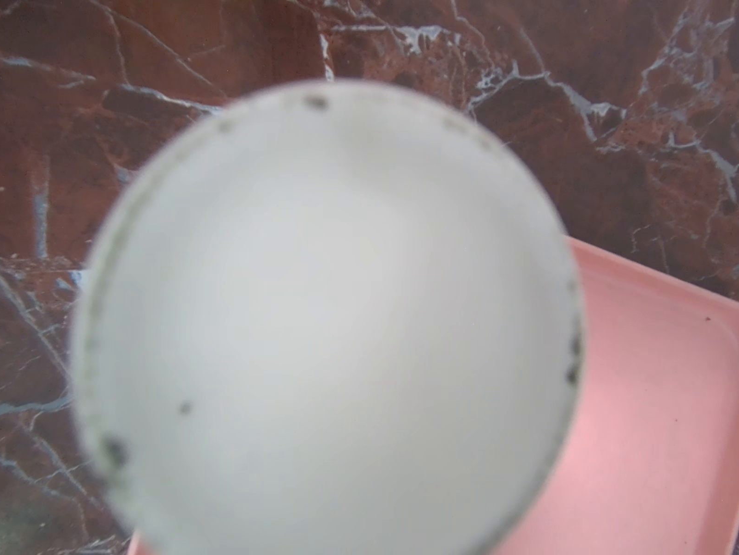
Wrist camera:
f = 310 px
the spot at pixel (30, 186) depth: 13 cm
the spot at pixel (45, 289) camera depth: 13 cm
the spot at pixel (723, 415) camera distance: 16 cm
Euclidean the spot at pixel (723, 415)–the spot at pixel (30, 186): 34 cm
straight-line distance the spot at pixel (45, 289) to the spot at pixel (539, 159): 22 cm
the spot at pixel (662, 154)/the spot at pixel (29, 231) farther from lens: the spot at pixel (662, 154)
the spot at pixel (539, 159) z distance from camera: 15 cm
sensor-to-spot at pixel (713, 78) distance: 15 cm
